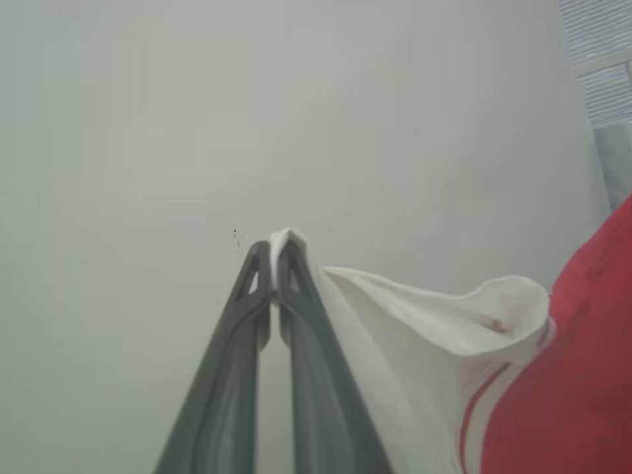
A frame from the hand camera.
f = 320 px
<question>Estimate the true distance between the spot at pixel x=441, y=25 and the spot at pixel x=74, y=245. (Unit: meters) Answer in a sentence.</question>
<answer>The segment joining the spot at pixel x=441, y=25 and the spot at pixel x=74, y=245 has a length of 0.860 m.</answer>
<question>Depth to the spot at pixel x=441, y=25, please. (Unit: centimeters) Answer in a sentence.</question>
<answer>The spot at pixel x=441, y=25 sits 70.5 cm from the camera.</answer>
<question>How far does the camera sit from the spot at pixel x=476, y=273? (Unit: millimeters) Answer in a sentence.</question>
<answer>Relative to the camera, the spot at pixel x=476, y=273 sits at a depth of 806 mm.</answer>
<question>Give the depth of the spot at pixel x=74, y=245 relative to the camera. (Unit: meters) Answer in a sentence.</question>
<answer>The depth of the spot at pixel x=74, y=245 is 0.516 m.</answer>
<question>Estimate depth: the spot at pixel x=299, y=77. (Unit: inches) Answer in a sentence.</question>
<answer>The spot at pixel x=299, y=77 has a depth from the camera of 26.1 in.</answer>
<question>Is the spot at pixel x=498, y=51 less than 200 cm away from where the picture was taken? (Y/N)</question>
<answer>Y.</answer>
